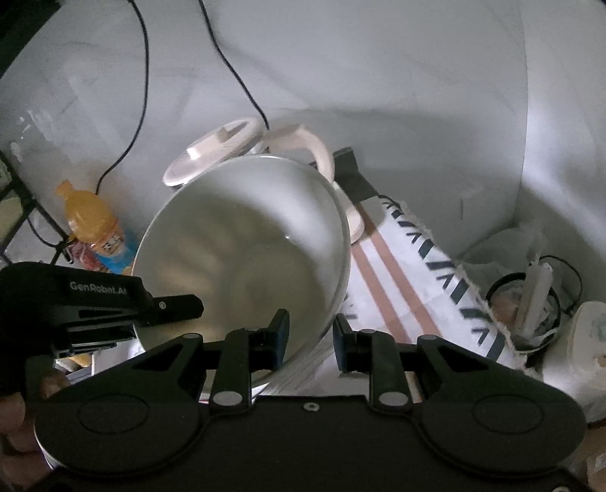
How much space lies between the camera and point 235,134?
31.1 cm

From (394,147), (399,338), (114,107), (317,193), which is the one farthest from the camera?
(394,147)

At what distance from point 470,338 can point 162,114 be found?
0.513 metres

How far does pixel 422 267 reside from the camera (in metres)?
0.327

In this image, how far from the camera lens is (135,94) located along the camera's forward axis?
0.320 m

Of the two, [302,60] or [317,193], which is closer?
[317,193]

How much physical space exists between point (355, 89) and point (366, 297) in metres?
0.346

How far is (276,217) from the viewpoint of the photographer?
18.3cm

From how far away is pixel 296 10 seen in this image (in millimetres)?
308

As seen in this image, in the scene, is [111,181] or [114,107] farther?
[111,181]

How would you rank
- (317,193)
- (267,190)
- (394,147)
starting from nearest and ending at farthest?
(317,193) < (267,190) < (394,147)

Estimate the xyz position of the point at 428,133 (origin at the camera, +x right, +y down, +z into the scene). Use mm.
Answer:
(244, -245, 518)

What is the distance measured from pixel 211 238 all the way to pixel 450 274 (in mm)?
264

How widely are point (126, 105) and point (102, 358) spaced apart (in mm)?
435

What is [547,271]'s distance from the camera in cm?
51.5

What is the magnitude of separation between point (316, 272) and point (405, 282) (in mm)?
189

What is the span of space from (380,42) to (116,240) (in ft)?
1.831

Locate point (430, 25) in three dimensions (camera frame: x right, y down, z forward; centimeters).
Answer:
(21.6, -41.0, 35.6)

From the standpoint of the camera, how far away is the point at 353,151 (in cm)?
50.5

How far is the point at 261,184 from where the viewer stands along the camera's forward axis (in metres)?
0.172

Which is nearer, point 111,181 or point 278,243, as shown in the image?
point 278,243

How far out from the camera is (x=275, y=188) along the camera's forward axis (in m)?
0.171

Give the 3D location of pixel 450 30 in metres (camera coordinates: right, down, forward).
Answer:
(0.266, -0.422, 0.364)
